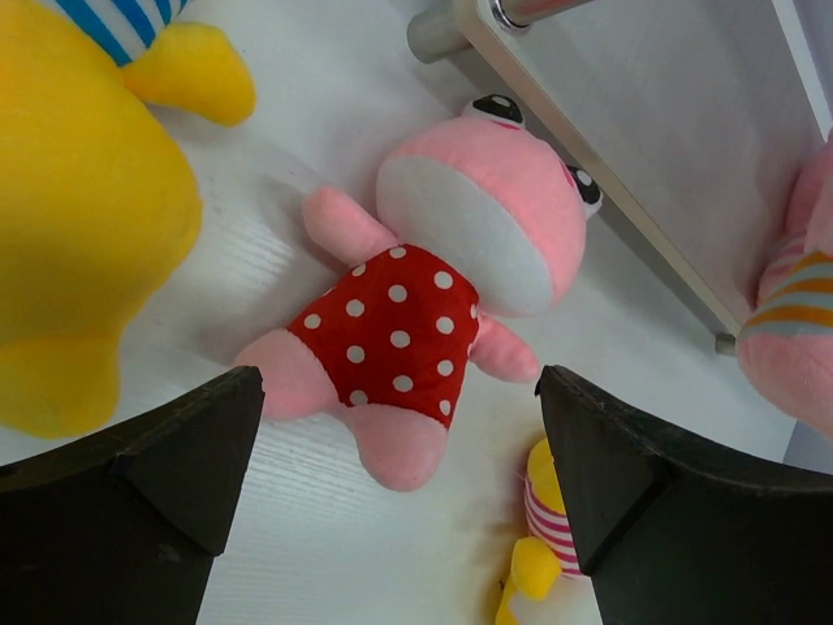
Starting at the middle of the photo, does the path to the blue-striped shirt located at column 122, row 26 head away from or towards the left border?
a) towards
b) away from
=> a)
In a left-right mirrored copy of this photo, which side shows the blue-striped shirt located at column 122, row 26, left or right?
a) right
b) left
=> a)
